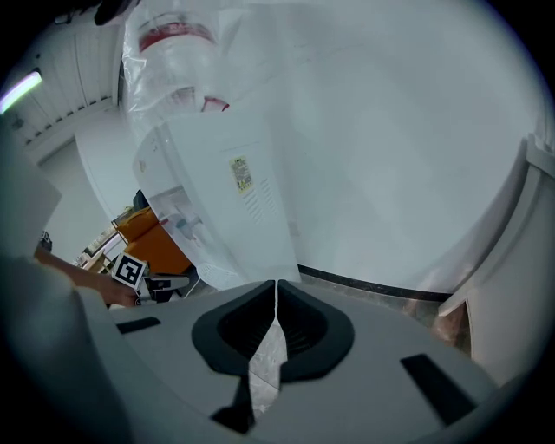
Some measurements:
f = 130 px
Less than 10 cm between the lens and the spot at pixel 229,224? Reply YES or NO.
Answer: NO
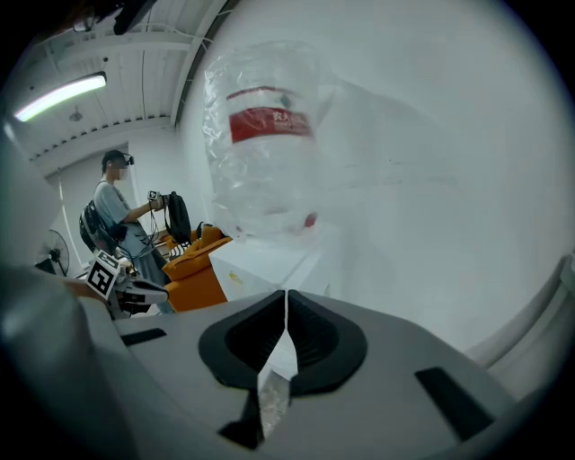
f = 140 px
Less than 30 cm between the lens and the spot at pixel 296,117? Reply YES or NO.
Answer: YES
